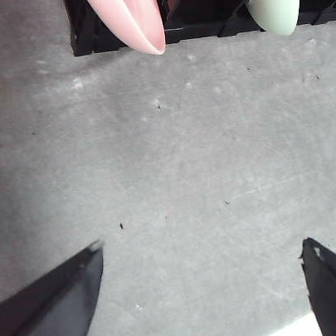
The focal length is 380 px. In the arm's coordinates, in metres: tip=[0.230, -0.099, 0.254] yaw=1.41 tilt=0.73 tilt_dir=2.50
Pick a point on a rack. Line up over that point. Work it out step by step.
Rack: at (198, 4)
Where the gripper would land: (104, 262)
Error right in the picture ≈ 0.075 m
Error up in the picture ≈ 0.266 m
Picture right, in the arm's axes = (cos(yaw), sin(yaw)) = (cos(1.41), sin(1.41)) = (0.160, 0.987)
Picture up, in the arm's axes = (-sin(yaw), cos(yaw)) = (-0.987, 0.160)
Move = error right × picture right + error up × picture up = 0.075 × (0.160, 0.987) + 0.266 × (-0.987, 0.160) = (-0.251, 0.117) m
New position = tip + move = (0.230, -0.099) + (-0.251, 0.117) = (-0.021, 0.018) m
Distance to move = √((-0.251)² + 0.117²) = 0.277 m
Lined up to begin with (within 0.02 m)? 0.277 ≥ 0.02, so no
